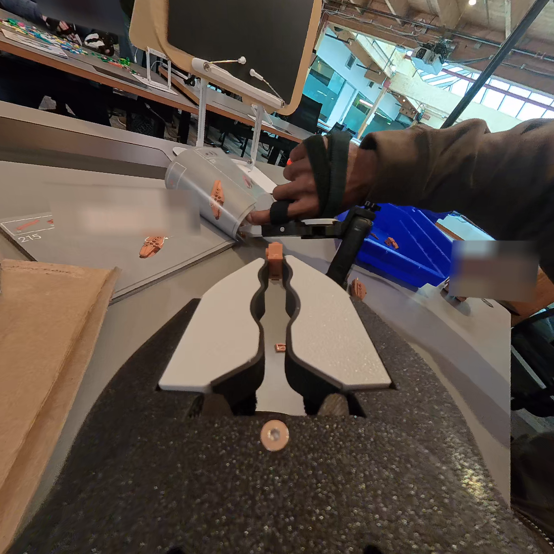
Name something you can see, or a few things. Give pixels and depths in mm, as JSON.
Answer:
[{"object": "open instruction booklet", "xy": [120, 248], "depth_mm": 237}, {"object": "curled page", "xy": [209, 185], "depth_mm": 319}, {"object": "blue bin", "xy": [401, 258], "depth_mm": 443}, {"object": "white stand", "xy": [238, 84], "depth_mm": 438}, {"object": "grey table", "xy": [447, 358], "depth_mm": 352}]

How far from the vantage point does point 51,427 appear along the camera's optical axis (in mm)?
115

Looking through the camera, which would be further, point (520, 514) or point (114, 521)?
point (520, 514)

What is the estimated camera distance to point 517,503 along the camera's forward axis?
22.7 cm

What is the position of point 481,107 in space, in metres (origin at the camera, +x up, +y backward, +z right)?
(3.593, -4.935, 4.347)

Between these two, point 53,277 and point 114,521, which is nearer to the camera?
point 114,521

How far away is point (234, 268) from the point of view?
0.296 meters

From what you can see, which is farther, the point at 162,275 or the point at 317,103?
the point at 317,103

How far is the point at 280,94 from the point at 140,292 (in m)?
0.545

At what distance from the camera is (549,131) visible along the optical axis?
0.784 ft

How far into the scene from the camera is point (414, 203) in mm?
300

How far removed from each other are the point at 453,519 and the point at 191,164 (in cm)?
37.9

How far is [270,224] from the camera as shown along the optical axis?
30.9cm

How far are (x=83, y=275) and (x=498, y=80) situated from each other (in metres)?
7.367

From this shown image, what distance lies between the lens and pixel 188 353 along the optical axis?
2.84 inches

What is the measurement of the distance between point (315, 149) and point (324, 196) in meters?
0.054

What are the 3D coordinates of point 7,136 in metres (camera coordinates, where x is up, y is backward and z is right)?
(0.178, -0.296, -0.343)

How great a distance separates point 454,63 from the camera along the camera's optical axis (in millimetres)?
4696
